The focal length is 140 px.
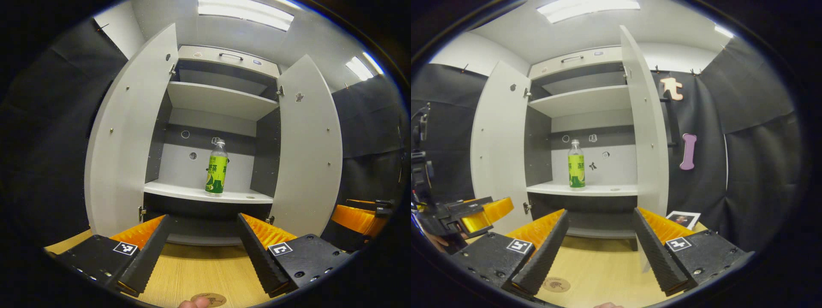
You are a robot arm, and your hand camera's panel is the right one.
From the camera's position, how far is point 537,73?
482mm

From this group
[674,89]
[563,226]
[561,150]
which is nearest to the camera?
[563,226]

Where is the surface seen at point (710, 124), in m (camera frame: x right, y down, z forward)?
(0.748, -0.260, 0.874)

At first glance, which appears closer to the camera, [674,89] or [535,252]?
[535,252]

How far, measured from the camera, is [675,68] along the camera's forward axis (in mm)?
967

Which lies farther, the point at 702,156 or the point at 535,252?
the point at 702,156

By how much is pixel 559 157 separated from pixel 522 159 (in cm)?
27.2

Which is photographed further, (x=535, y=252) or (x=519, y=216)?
(x=519, y=216)

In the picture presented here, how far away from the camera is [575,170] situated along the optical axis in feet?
1.61

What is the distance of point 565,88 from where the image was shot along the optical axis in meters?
0.66

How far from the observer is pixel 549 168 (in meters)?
0.72

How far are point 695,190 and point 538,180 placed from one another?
1060mm

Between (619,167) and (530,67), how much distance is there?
80.8 centimetres

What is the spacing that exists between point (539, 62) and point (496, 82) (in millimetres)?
336

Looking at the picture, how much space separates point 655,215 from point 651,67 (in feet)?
4.40

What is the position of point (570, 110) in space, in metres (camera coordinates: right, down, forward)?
(-0.246, -0.272, 0.679)

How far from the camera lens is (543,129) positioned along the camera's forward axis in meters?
0.65

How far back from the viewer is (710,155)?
34.51 inches

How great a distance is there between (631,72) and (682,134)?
0.72 metres

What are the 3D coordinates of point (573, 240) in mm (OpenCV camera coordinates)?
(-205, 520, 558)

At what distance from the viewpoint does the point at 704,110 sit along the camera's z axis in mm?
883

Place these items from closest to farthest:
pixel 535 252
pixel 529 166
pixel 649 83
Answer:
1. pixel 535 252
2. pixel 649 83
3. pixel 529 166

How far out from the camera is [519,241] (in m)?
0.06
